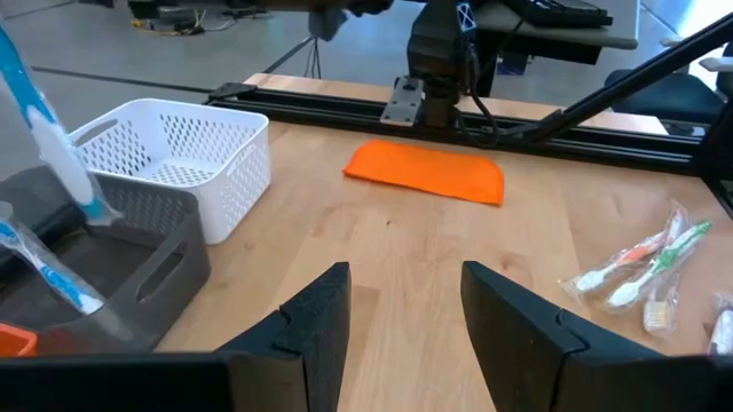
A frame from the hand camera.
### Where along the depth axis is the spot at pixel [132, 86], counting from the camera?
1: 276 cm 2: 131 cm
1

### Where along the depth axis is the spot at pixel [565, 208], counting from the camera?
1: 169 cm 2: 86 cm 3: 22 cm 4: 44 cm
4

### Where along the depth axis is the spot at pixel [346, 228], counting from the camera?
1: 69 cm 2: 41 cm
2

